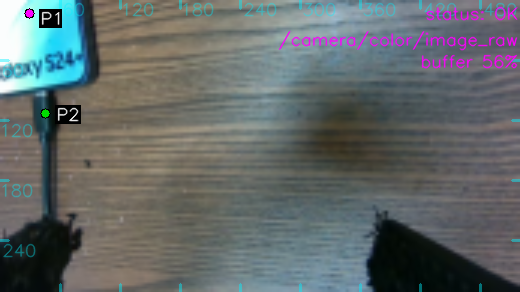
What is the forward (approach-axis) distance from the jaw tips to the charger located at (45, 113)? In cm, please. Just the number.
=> 8.7
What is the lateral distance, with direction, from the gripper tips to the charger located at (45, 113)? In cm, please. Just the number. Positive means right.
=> -10.0
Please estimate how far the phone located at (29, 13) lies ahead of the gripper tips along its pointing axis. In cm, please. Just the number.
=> 10.6
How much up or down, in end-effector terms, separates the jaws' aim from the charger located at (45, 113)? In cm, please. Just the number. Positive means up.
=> +0.2
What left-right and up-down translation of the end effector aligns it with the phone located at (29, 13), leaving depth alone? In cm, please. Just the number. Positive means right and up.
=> [-10.6, +5.3]
